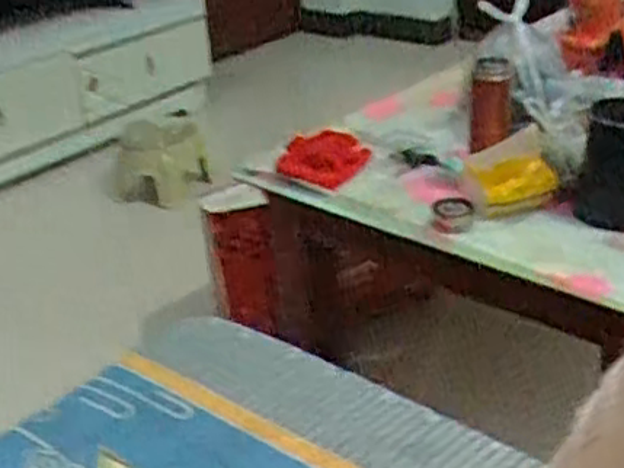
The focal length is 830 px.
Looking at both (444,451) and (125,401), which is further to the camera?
(125,401)

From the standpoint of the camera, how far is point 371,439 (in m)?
0.971

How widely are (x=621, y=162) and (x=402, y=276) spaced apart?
14.68 inches

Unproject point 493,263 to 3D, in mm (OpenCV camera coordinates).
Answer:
(275, 45, 1263)

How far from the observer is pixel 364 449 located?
95.6 centimetres

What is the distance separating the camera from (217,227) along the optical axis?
1.598 m

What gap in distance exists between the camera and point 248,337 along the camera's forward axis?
3.864 ft

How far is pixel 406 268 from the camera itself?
1265 millimetres

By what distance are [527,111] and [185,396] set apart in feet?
2.542

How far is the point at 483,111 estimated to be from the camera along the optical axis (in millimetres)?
1323

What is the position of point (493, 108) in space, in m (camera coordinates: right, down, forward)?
(0.291, -0.201, 1.336)

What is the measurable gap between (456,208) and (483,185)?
6.3 centimetres

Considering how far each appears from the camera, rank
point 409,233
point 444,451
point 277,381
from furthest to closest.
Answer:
point 409,233 → point 277,381 → point 444,451

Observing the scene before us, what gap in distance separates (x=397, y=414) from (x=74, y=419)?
0.403m

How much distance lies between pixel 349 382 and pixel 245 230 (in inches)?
24.17

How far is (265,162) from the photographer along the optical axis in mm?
1620

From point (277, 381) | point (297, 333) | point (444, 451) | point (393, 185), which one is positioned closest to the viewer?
point (444, 451)

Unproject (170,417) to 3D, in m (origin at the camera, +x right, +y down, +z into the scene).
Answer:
(-0.172, 0.224, 1.017)

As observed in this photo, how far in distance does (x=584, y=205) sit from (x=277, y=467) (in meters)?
0.642

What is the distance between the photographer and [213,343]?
3.743ft

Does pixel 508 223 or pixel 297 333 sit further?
pixel 297 333

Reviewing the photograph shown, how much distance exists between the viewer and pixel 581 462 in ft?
0.875

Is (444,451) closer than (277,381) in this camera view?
Yes
